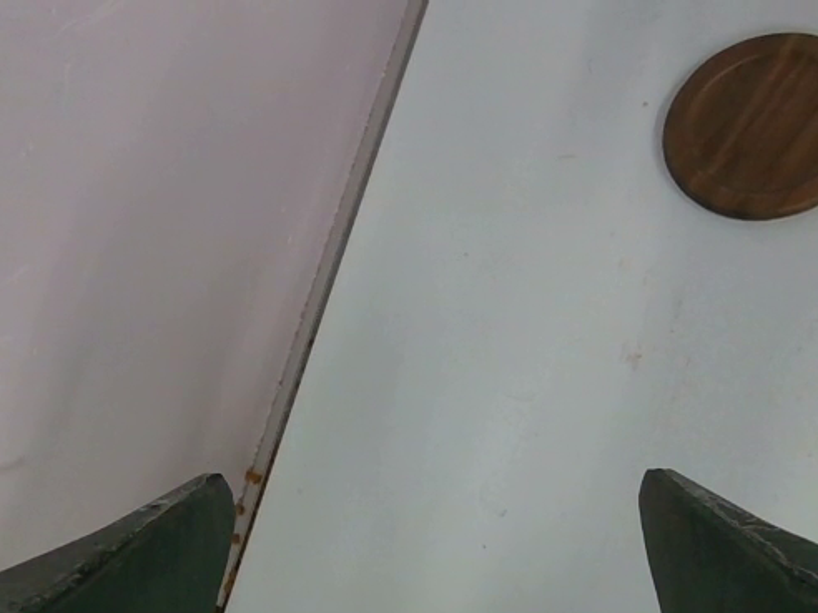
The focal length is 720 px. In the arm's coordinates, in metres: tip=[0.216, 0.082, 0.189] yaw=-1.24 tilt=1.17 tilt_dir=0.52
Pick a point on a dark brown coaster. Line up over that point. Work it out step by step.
Dark brown coaster: at (775, 115)
Spot straight below the gripper: (606, 541)
Gap right in the image ≈ 0.089 m
Gap up in the image ≈ 0.182 m
Image right, in the arm's axes = (cos(yaw), sin(yaw)) = (cos(-1.24), sin(-1.24)) = (0.325, -0.946)
Image up, in the arm's axes = (-sin(yaw), cos(yaw)) = (0.946, 0.325)
Move = gap right × image right + gap up × image up = 0.089 × (0.325, -0.946) + 0.182 × (0.946, 0.325) = (0.201, -0.025) m
New position = tip + move = (0.216, 0.082) + (0.201, -0.025) = (0.417, 0.057) m
Distance to move = √(0.201² + (-0.025)²) = 0.203 m
Lined up to begin with (within 0.02 m)? 0.203 ≥ 0.02, so no
